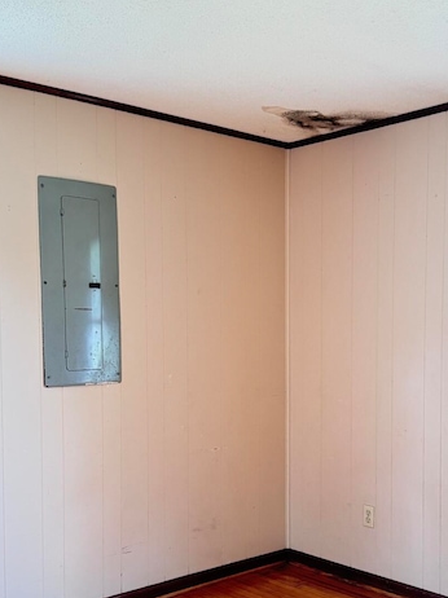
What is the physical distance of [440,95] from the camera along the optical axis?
383 cm

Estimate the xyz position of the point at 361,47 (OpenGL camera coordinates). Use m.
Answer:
(0.57, 1.03, -3.25)

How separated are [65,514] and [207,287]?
1.49 meters

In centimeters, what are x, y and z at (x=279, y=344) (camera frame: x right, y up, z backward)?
(35, -29, -486)

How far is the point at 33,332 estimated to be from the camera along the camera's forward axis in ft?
12.4

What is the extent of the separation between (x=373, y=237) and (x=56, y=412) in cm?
197

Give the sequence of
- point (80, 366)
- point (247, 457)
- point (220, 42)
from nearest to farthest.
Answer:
point (220, 42) < point (80, 366) < point (247, 457)

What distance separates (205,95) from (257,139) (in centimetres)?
85

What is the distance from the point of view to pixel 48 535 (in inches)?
149

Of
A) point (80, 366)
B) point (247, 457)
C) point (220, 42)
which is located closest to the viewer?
point (220, 42)

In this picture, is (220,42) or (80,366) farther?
(80,366)

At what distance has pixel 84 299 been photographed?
13.0 ft

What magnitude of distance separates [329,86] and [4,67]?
148 cm

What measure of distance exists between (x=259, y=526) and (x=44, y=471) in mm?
1527

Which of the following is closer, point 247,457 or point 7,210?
point 7,210

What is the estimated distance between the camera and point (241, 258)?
4.67 metres

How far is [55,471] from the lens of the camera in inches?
150

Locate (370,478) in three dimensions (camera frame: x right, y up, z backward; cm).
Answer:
(84, -103, -428)

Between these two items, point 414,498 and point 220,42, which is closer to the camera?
point 220,42

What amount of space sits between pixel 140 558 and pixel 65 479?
66cm

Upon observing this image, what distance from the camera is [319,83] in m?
3.74

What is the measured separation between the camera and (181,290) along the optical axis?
4364 mm

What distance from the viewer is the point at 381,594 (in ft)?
13.5
